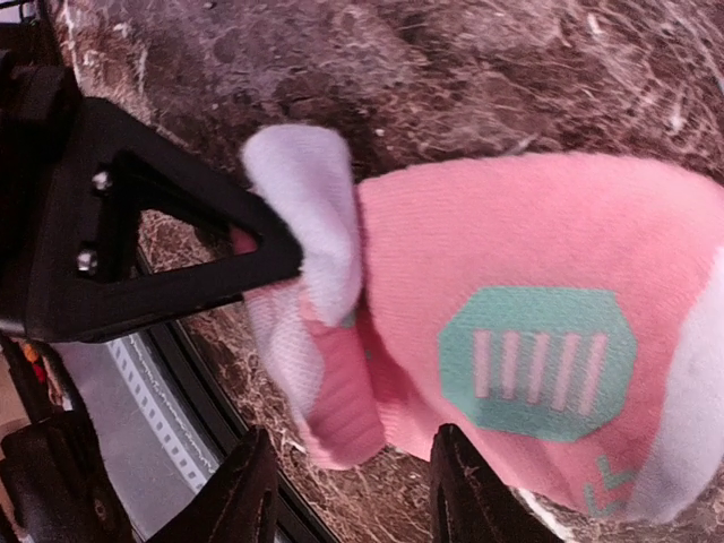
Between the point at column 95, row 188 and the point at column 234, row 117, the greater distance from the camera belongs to the point at column 234, row 117.
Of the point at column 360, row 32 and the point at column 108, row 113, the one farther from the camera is the point at column 360, row 32.
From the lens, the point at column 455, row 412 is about 10.4 centimeters away.
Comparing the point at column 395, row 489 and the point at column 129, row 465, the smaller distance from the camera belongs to the point at column 395, row 489.
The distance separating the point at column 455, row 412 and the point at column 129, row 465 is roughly 40.4 centimeters.
